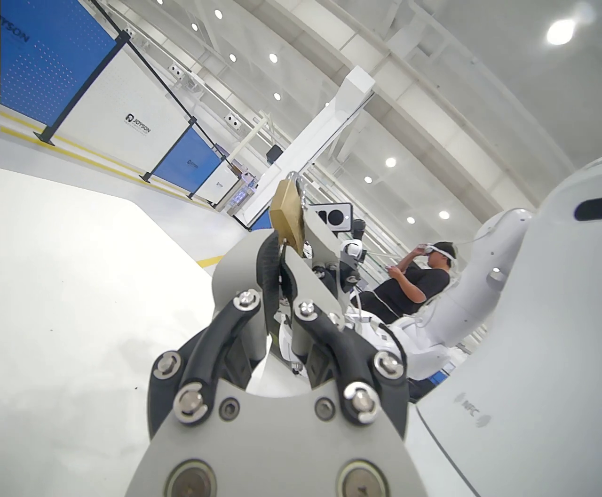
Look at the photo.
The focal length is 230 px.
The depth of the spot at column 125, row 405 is 23.2 centimetres.
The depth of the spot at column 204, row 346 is 7.2 centimetres.
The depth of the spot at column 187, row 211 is 368.7 centimetres.
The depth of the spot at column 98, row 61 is 169.4 centimetres.
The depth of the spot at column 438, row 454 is 17.6 centimetres.
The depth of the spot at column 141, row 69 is 203.9 centimetres.
